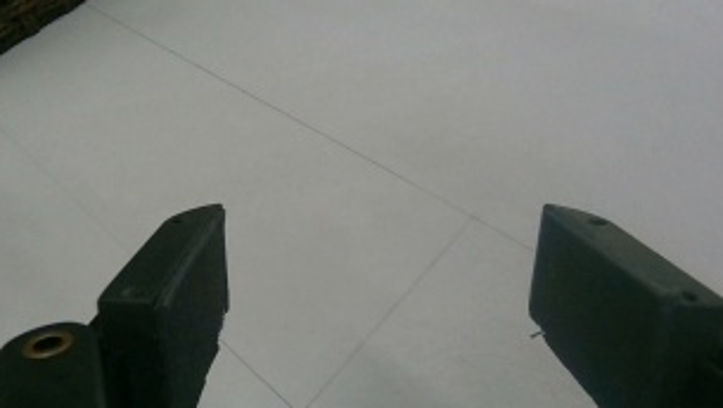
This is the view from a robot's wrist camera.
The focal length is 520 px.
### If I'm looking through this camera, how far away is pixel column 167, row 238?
8.6 centimetres.

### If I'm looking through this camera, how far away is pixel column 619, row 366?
7.7 centimetres.

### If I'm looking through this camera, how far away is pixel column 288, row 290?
18.3 centimetres.

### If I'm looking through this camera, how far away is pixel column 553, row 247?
9.5 centimetres.

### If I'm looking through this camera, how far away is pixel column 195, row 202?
21.2 centimetres.

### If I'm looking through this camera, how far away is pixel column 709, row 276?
16.8 centimetres.

